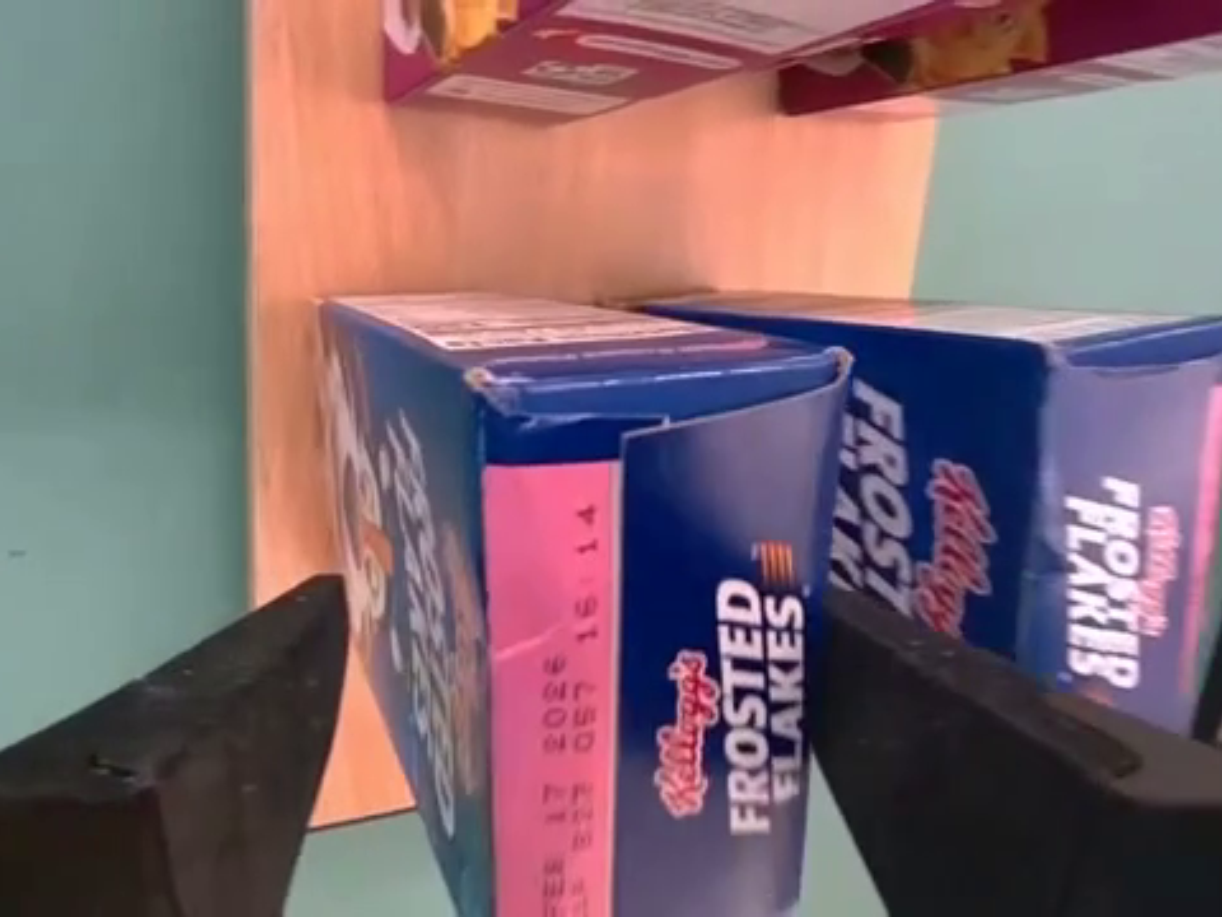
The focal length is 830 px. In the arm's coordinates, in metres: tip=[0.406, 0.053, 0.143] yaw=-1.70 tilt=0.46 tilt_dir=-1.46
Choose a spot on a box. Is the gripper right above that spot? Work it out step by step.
Box: at (614, 612)
Going straight down, the gripper lands at: (569, 610)
Offset right in the picture ≈ -0.011 m, ignoring height (the point only appears right of the landing spot because of the viewpoint)
Offset up in the picture ≈ 0.012 m
Picture right, in the arm's axes = (cos(yaw), sin(yaw)) = (cos(-1.70), sin(-1.70)) = (-0.129, -0.992)
Picture up, in the arm's axes = (-sin(yaw), cos(yaw)) = (0.992, -0.129)
Move = offset right × picture right + offset up × picture up = -0.011 × (-0.129, -0.992) + 0.012 × (0.992, -0.129) = (0.013, 0.009) m
Target = tip + move = (0.406, 0.053) + (0.013, 0.009) = (0.419, 0.062) m
Distance to move = √(0.013² + 0.009²) = 0.016 m
Lined up (within 0.02 m)? 0.016 < 0.02, so yes
